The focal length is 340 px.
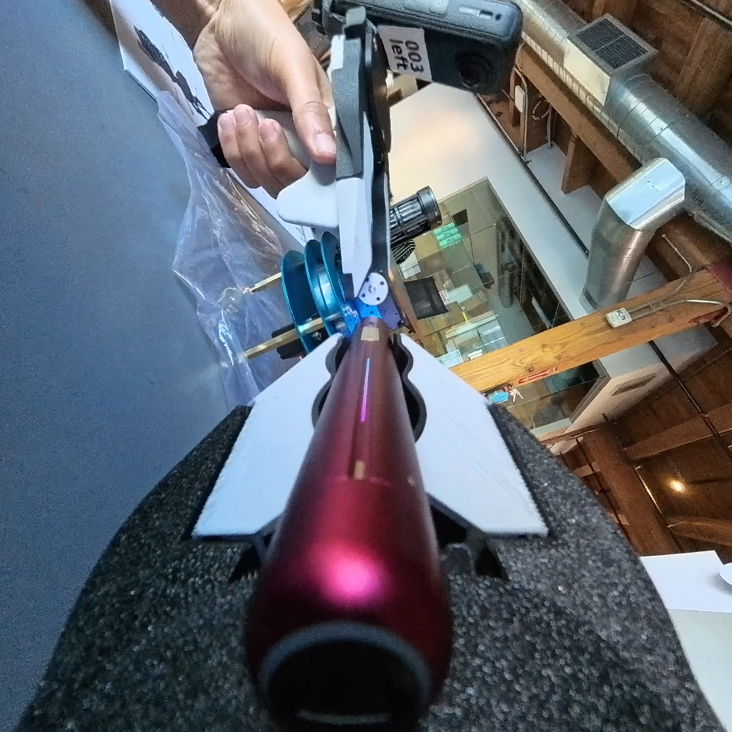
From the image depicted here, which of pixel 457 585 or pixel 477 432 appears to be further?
pixel 477 432

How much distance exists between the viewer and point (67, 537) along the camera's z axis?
0.099m

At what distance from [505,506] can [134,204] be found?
21.8 cm

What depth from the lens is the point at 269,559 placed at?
0.157 ft

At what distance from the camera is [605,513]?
2.53 inches

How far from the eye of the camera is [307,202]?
0.205 meters

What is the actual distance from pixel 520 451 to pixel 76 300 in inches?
6.32

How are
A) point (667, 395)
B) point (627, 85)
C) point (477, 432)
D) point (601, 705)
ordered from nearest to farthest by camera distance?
1. point (601, 705)
2. point (477, 432)
3. point (627, 85)
4. point (667, 395)

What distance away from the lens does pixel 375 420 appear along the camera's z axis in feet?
0.231

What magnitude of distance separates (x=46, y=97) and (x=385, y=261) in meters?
0.193

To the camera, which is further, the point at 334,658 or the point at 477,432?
the point at 477,432

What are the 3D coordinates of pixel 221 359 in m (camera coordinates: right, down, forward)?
(-0.082, -0.004, 0.194)

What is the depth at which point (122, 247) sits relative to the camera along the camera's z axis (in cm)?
16.0

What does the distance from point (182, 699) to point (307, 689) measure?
0.60 inches

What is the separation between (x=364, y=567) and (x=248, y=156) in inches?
10.25

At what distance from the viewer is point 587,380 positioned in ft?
12.949

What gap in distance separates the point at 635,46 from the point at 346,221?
3.918 metres

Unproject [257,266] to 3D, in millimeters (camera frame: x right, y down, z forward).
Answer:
(-90, -84, 286)

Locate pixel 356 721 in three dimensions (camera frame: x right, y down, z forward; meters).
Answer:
(-0.001, 0.042, 0.039)

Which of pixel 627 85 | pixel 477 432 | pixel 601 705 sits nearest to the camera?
pixel 601 705

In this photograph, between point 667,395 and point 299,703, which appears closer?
point 299,703

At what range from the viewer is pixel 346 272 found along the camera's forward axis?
197mm

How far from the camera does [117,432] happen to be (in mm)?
124
